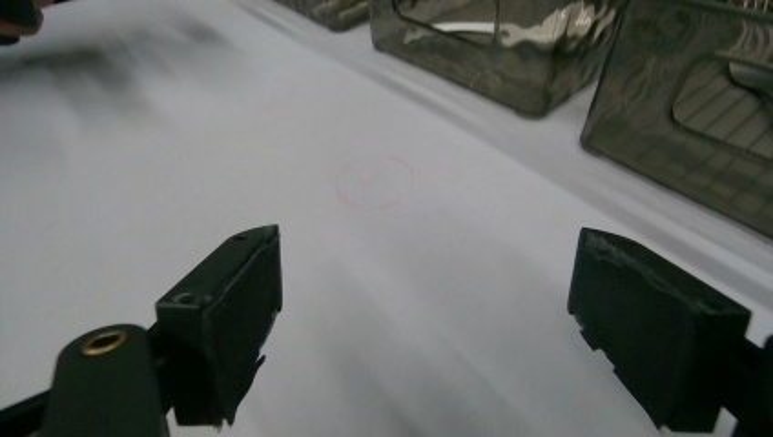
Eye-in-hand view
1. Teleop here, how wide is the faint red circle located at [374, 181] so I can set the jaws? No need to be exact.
I'd put it at 37 mm.
